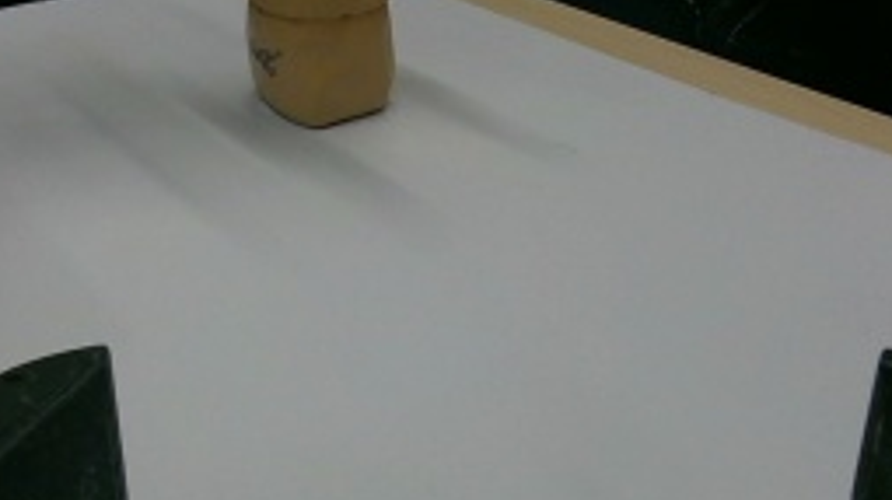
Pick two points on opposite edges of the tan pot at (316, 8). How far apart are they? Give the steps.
Actual size ≈ 7.0 cm
Edges: (248, 32), (388, 25)
Size in the image = √((388 − 248)² + (32 − 25)²) = 140 px
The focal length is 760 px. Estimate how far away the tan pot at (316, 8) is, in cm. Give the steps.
Distance from the camera = focal length × actual size ÷ size in the image = 760 × 7.0 ÷ 140 = 38.0 cm
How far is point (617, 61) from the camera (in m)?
0.474
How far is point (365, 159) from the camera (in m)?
0.375
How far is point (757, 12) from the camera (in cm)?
177.3
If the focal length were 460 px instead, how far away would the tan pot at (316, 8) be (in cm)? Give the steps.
Distance from the camera = focal length × actual size ÷ size in the image = 460 × 7.0 ÷ 140 = 23.0 cm
